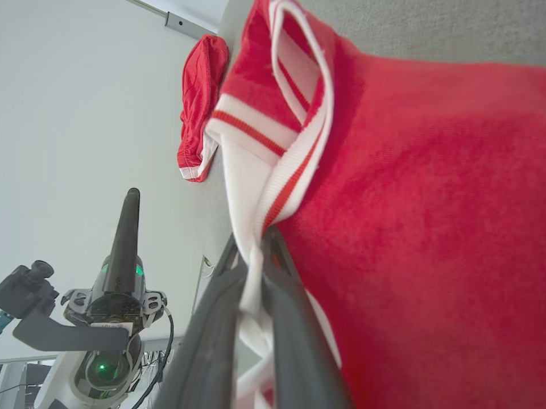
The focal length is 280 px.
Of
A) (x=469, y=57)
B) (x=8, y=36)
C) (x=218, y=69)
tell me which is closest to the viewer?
(x=469, y=57)

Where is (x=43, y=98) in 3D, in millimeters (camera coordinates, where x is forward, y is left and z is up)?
(582, 507, 234)

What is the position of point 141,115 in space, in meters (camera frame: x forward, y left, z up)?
(0.674, 0.326, 0.222)

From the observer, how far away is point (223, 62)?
371 mm

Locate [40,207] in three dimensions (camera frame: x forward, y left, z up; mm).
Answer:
(588, 515, -6)

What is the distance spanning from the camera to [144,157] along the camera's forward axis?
69.1 centimetres

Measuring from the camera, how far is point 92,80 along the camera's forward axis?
24.54 inches

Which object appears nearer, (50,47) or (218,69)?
(218,69)

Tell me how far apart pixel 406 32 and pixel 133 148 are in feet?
2.185

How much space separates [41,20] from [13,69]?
0.126m

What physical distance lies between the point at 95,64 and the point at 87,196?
0.308 m

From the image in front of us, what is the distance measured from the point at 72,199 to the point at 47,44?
1.140ft

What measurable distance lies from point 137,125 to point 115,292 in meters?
0.566

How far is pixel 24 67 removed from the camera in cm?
56.2

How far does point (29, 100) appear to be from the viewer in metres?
0.570

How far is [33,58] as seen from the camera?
0.567m

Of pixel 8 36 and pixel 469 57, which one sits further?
pixel 8 36

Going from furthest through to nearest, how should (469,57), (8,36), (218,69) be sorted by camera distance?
(8,36) > (218,69) > (469,57)

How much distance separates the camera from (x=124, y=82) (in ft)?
2.132

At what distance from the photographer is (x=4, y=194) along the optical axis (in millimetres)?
560

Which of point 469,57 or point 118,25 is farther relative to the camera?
point 118,25

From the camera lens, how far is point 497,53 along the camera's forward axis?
0.122m

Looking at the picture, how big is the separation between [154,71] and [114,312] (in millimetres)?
646
